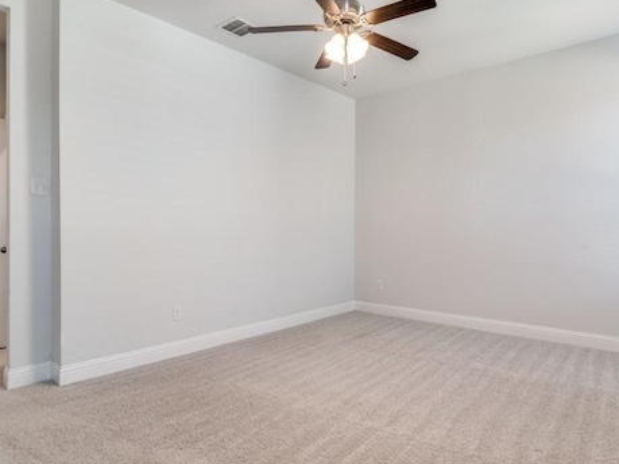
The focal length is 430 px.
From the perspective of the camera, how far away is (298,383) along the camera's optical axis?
297 centimetres

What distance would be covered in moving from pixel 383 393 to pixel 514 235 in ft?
7.61

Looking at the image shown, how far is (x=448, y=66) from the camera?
4.30 meters

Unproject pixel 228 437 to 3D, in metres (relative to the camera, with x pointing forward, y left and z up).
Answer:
(2.22, 0.41, -1.05)

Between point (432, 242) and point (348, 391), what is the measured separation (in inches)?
95.9

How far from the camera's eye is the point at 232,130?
13.3 ft

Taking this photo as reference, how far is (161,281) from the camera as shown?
3558mm

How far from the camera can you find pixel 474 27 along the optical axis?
343 cm

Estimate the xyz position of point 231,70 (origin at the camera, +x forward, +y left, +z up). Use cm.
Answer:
(403, 71, 148)

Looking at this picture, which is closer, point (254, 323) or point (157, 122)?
point (157, 122)

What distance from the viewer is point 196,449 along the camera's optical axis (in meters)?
2.11

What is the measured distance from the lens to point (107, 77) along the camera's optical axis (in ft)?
10.6

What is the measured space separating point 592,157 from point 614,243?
2.55 ft

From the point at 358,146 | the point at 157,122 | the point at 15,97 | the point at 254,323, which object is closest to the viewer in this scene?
the point at 15,97

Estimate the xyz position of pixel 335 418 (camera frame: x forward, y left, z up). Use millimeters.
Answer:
(2415, -149, -1048)

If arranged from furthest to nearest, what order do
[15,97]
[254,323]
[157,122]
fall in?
1. [254,323]
2. [157,122]
3. [15,97]

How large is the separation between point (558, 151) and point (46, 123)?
419 cm

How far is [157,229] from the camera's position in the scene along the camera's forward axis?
352 cm

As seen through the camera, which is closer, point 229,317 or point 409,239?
point 229,317

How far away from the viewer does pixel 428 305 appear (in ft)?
15.7

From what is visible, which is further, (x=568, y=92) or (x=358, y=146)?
(x=358, y=146)

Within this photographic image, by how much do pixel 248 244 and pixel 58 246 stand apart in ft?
5.40

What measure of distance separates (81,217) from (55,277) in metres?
0.44
